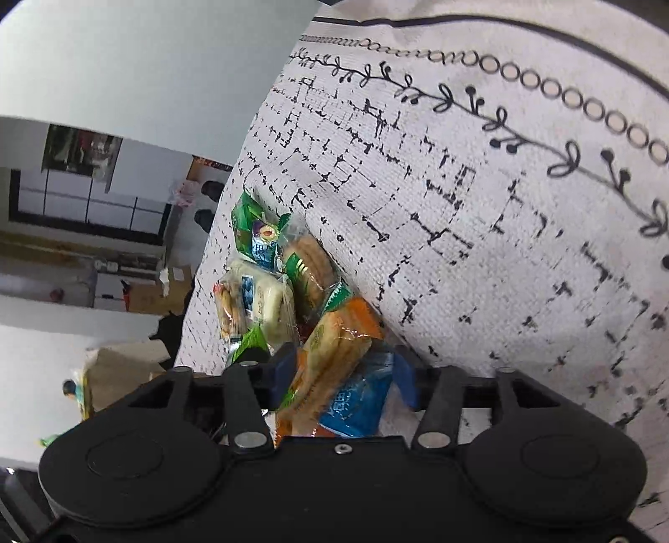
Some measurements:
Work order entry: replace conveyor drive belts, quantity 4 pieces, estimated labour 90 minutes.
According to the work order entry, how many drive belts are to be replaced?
4 pieces
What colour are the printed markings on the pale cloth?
The printed markings on the cloth are black.
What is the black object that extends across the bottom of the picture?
It is the gripper of the device carrying the camera.
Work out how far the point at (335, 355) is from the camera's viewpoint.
0.163 metres or so.
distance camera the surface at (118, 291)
2.329 metres, roughly.
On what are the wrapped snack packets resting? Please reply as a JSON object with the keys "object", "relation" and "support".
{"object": "wrapped snack packets", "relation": "on", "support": "patterned cloth"}
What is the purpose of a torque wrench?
A torque wrench is used to tighten a fastener to a specified torque.
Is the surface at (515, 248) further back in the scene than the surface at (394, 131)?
No.
